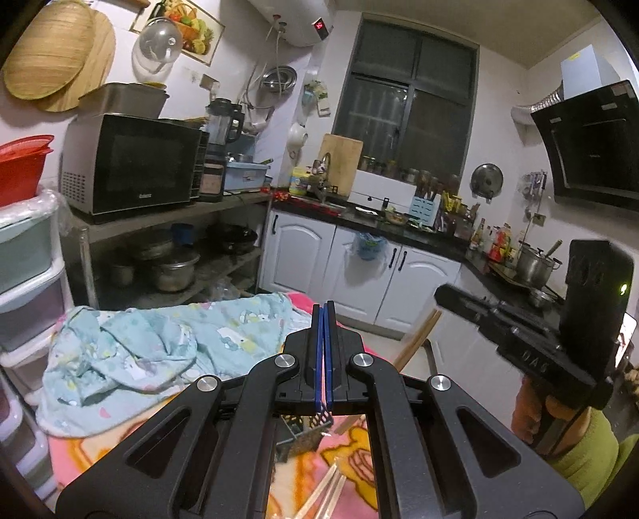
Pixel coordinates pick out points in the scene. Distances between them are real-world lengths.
Q: Report the point-to-point distance between the spot at pixel column 188, row 298 and the spot at pixel column 329, row 187.
A: 1.4m.
Q: What is the direct line distance between the spot at pixel column 397, row 52 and the spot at pixel column 437, row 92?
A: 0.5m.
Q: Which one is more distant from the lens: the spot at pixel column 242, row 403 or the spot at pixel column 437, row 92?
A: The spot at pixel column 437, row 92.
Q: Is it the spot at pixel column 517, row 162 or the spot at pixel column 188, row 298 that's closer to the camera?
A: The spot at pixel column 188, row 298.
Q: I need to know: is the spot at pixel column 486, row 168 over 2.3m from the camera?
A: No.
Q: What's the camera depth reading for the spot at pixel column 397, row 52?
A: 1.6m.
Q: How far apart are the spot at pixel column 517, row 162 and the spot at pixel column 486, row 168 in real space, point to point?
A: 0.4m.
